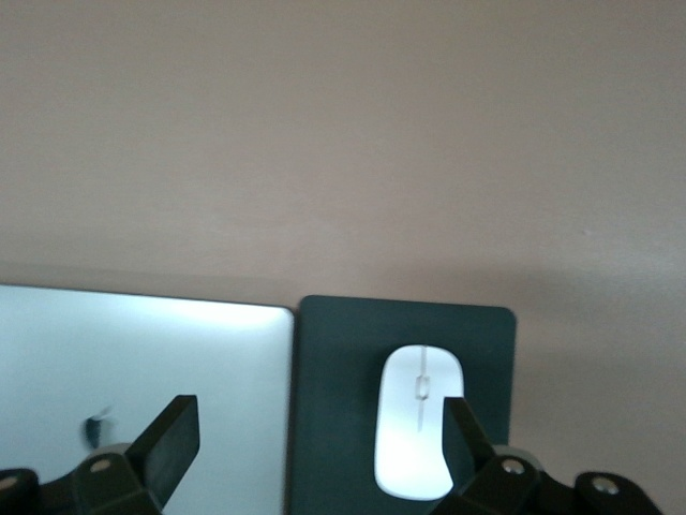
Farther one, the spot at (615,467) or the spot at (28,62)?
spot at (28,62)

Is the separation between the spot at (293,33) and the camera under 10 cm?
No

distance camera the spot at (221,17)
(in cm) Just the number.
32.8

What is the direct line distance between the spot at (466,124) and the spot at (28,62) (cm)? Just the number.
36.3

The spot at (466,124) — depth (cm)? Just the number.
30.9

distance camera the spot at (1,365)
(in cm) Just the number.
33.7

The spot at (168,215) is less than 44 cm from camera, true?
Yes

